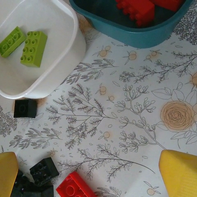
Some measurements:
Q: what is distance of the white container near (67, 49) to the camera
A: Maybe 207 millimetres.
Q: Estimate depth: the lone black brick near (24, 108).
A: Its depth is about 261 millimetres.
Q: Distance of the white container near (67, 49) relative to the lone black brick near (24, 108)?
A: Straight line: 128 millimetres.
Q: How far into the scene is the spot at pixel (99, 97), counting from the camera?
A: The camera is 251 millimetres from the spot at pixel (99, 97).
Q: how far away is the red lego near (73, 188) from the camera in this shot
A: About 217 millimetres.
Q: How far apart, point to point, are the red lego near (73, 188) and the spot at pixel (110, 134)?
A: Straight line: 91 millimetres.
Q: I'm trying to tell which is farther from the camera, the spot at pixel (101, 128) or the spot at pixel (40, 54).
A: That's the spot at pixel (40, 54).
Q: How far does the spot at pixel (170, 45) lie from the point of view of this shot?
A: Maybe 235 millimetres.
